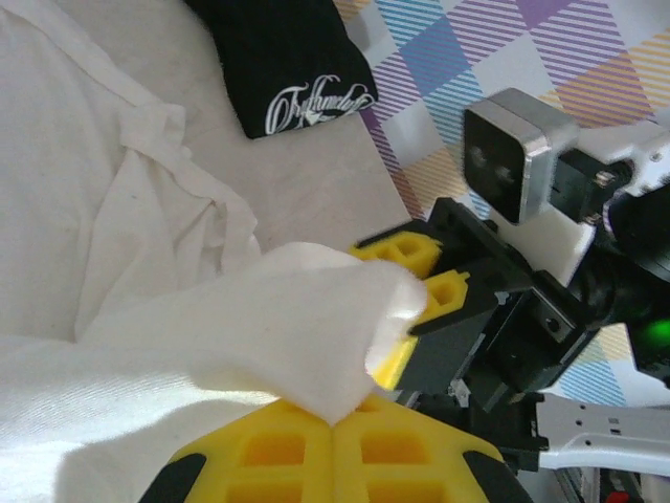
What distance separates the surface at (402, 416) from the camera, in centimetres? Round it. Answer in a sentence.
The surface at (402, 416) appears at a camera distance of 7 centimetres.

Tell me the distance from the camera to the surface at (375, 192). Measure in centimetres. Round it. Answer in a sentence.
The camera is separated from the surface at (375, 192) by 62 centimetres.

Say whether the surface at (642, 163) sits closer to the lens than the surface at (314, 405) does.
Nope

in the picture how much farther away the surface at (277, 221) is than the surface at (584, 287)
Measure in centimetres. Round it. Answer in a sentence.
The distance from the camera to the surface at (277, 221) exceeds that to the surface at (584, 287) by 25 centimetres.

